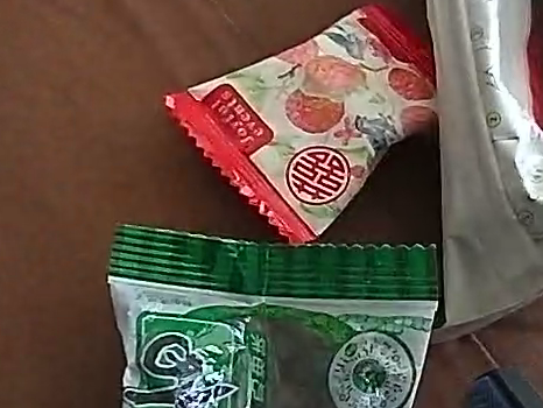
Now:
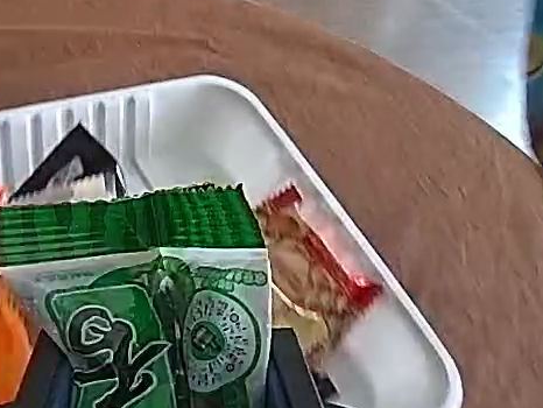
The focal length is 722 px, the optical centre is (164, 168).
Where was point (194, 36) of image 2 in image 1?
out of view
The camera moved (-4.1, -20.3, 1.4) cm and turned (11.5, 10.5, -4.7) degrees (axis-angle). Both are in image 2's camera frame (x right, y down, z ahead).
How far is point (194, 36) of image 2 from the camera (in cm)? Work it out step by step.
Same point in image 1: out of view, so can't triangulate
Estimated depth ≈ 44.1 cm
